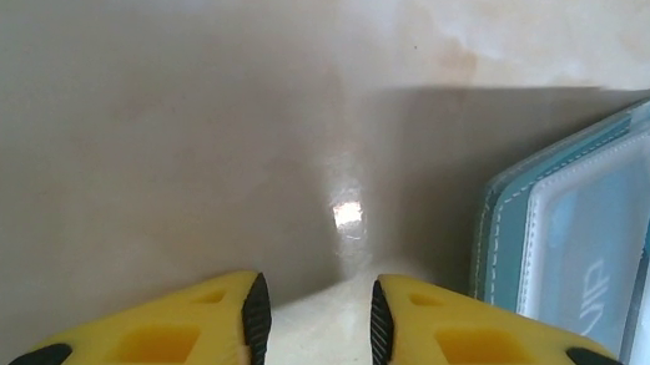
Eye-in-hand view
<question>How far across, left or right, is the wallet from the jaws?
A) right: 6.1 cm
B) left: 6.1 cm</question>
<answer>A)</answer>
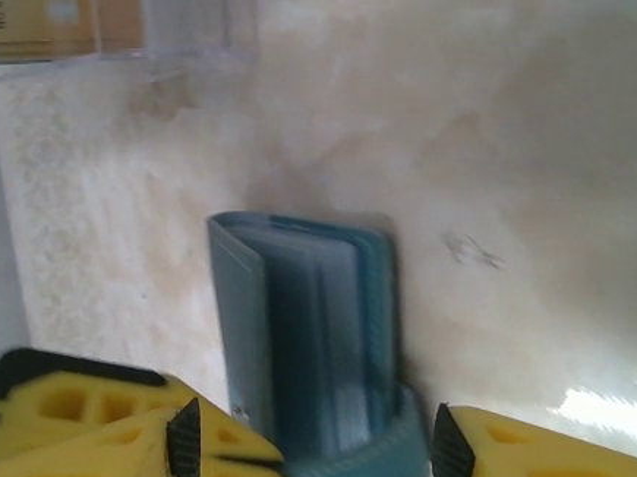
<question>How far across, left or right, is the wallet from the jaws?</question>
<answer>Left: 0.3 cm</answer>
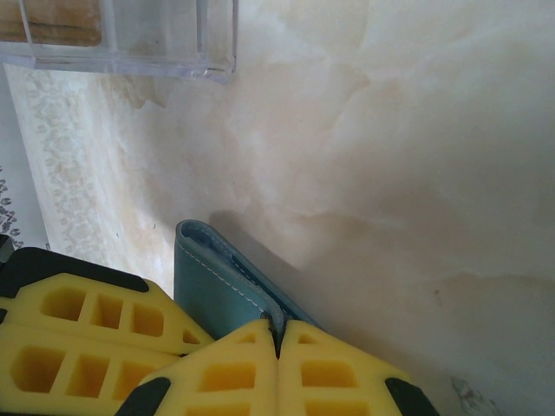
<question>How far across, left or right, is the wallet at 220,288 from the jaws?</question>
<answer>Left: 1.9 cm</answer>
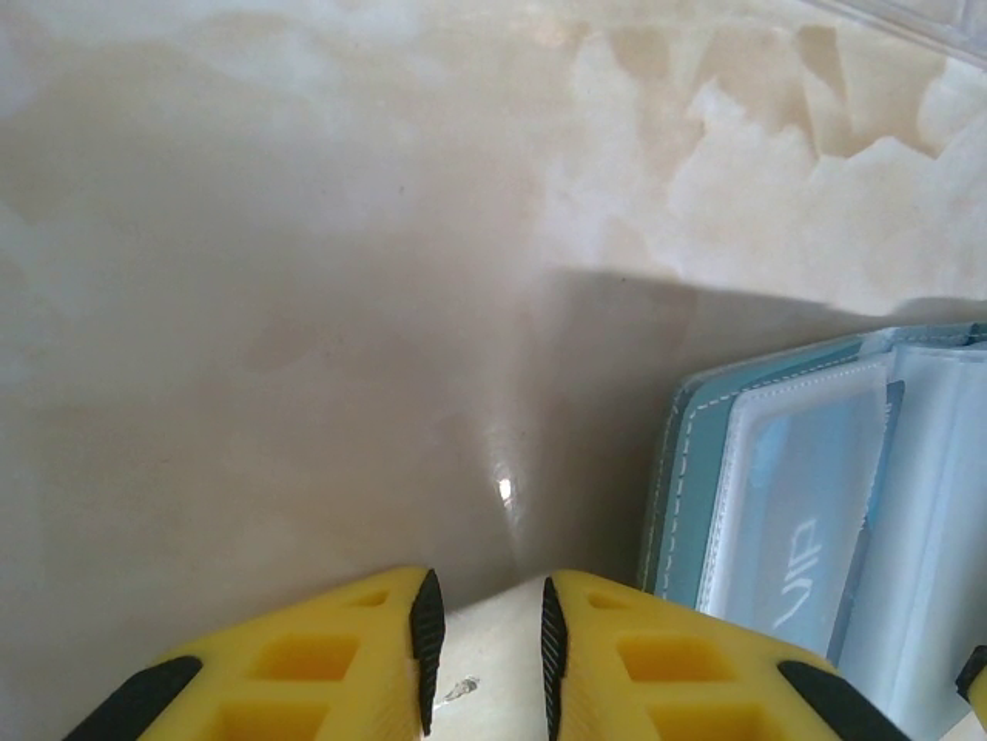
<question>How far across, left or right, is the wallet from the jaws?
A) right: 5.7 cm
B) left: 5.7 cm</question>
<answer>A)</answer>
